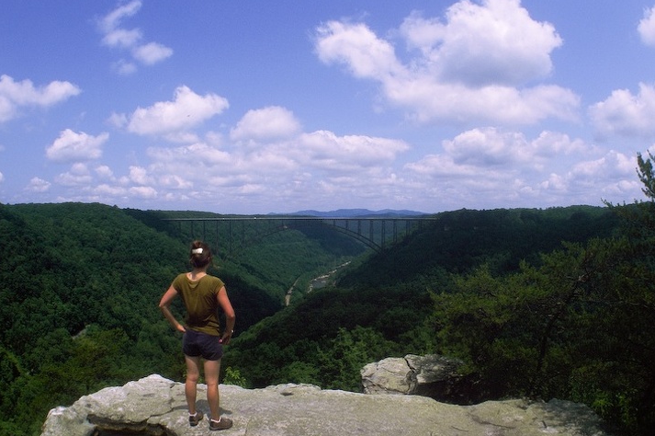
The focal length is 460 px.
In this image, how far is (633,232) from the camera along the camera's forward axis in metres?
7.84

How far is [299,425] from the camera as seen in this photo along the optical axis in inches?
235

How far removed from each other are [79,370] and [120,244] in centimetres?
4554

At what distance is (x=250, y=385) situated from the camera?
935 inches

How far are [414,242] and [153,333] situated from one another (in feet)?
129

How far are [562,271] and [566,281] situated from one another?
8.7 inches

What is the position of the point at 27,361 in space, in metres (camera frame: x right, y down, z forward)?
(-22.47, 10.76, 33.88)

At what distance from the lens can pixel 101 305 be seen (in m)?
45.3

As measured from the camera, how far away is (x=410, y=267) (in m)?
61.0

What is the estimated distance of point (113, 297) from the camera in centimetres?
4772

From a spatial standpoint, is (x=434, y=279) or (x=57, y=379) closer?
(x=57, y=379)

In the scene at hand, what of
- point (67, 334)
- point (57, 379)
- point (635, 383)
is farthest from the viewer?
point (67, 334)

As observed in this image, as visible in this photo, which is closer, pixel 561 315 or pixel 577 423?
pixel 577 423

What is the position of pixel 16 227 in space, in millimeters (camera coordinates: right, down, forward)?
(-34285, 1074, 49611)

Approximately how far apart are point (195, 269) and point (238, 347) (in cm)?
3313

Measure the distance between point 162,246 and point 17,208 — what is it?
1992cm

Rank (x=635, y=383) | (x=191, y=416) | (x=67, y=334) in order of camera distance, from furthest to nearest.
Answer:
1. (x=67, y=334)
2. (x=635, y=383)
3. (x=191, y=416)

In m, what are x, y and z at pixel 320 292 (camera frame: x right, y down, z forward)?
(-0.80, 8.02, 49.03)

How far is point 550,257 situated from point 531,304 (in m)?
1.46

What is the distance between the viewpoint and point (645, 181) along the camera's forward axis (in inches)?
296

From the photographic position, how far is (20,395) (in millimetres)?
26917

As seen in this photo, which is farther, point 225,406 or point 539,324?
point 539,324

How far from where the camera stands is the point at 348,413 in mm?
6515
